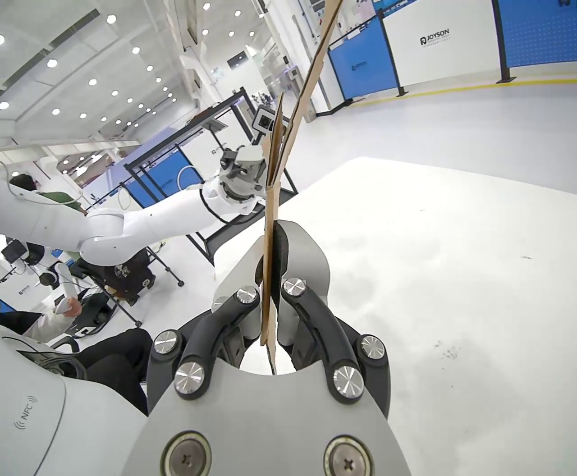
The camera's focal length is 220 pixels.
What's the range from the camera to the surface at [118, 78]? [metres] 4.19
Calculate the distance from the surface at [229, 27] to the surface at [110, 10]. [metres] 2.39
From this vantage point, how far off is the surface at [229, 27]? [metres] 4.44
